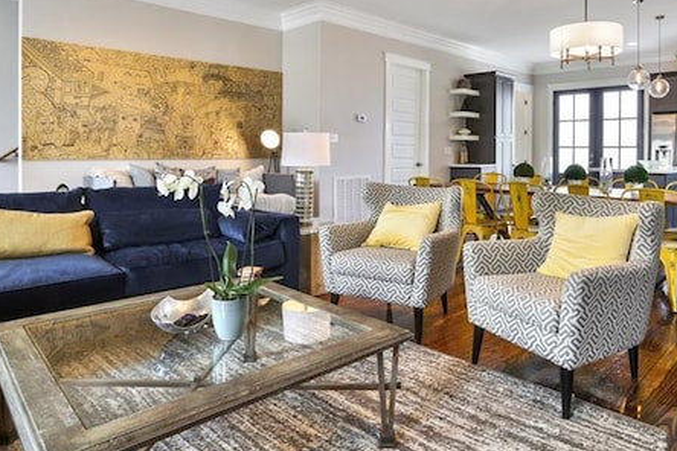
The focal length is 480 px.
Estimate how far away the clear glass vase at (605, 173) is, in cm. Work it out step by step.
Endpoints: (606, 156), (606, 194)
True size ≈ 30.9 cm
Apparent size = 194 − 156 = 38 px
Depth = focal length × true size ÷ apparent size = 480 × 30.9 ÷ 38 = 390.3 cm
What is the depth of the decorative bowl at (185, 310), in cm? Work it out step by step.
Endpoints: (150, 319), (211, 308)
True size ≈ 24.3 cm
Apparent size = √((211 − 150)² + (319 − 308)²) = 62 px
Depth = focal length × true size ÷ apparent size = 480 × 24.3 ÷ 62 = 188.1 cm
